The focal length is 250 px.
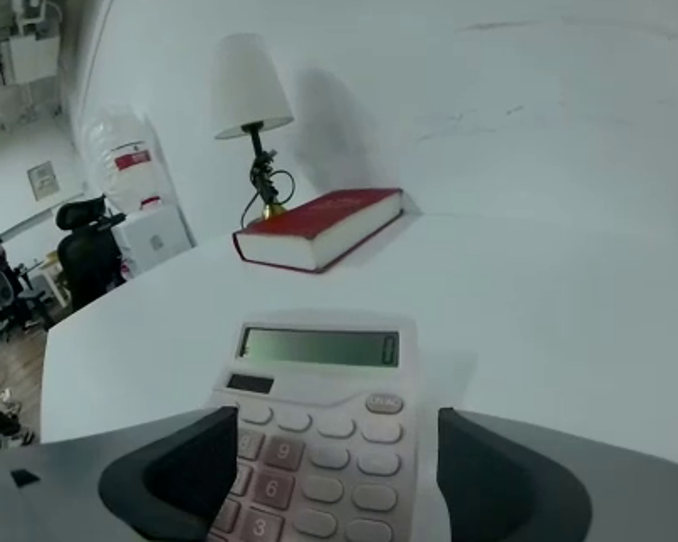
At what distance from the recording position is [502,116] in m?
0.317

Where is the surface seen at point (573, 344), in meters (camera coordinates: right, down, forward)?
(0.182, 0.055, 0.150)

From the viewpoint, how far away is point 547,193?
1.063 feet

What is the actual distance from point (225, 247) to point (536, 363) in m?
0.525

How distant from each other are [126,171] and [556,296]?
1426 millimetres

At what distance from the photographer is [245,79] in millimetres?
373

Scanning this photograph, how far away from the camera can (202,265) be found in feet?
1.423

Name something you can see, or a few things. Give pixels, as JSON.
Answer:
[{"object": "pale calculator", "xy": [321, 474]}]

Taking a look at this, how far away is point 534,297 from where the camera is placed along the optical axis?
0.207 metres

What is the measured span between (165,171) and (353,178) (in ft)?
3.341

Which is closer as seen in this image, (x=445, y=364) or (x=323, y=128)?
(x=445, y=364)

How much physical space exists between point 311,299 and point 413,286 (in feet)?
0.366

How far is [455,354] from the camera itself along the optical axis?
17.4 centimetres

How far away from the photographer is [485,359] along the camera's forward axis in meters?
0.163

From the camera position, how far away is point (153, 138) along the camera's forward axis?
0.962 metres

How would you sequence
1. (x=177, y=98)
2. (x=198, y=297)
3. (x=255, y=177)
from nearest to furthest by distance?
(x=198, y=297) → (x=255, y=177) → (x=177, y=98)

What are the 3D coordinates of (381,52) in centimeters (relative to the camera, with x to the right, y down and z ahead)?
(7.3, -38.4, 36.7)

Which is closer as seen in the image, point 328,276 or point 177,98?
point 328,276
